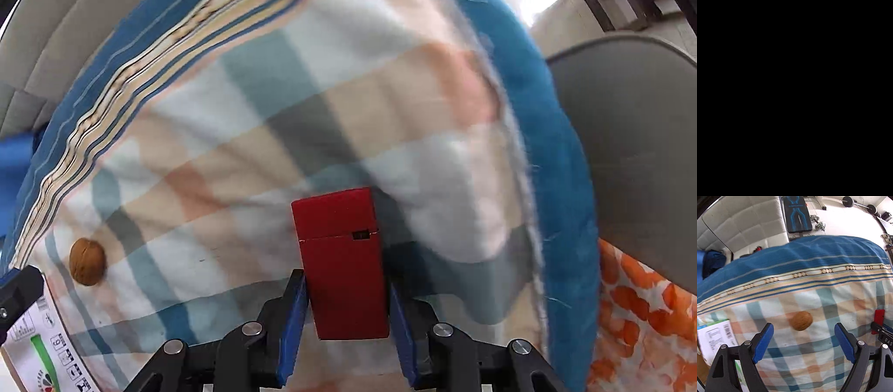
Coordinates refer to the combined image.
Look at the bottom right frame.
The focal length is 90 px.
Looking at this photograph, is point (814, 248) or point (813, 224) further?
point (813, 224)

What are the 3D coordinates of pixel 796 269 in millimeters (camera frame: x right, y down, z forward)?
(3, -37, 139)

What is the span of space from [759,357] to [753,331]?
98 millimetres

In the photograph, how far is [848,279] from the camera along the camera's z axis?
0.131 metres

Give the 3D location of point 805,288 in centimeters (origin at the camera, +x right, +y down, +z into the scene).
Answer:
(1.6, -0.8, 13.9)

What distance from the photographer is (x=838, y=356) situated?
14.1cm

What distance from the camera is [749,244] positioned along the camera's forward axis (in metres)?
0.458

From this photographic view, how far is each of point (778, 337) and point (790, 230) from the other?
90.3cm

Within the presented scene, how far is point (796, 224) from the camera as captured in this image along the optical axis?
73.7cm

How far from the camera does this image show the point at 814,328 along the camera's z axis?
5.59 inches

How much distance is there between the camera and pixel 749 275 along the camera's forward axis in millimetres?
143

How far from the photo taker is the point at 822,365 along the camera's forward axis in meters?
0.143

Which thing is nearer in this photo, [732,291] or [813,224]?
[732,291]

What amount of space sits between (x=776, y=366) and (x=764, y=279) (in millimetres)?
173

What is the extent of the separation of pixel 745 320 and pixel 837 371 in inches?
8.91

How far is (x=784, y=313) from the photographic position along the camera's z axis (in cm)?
14.4
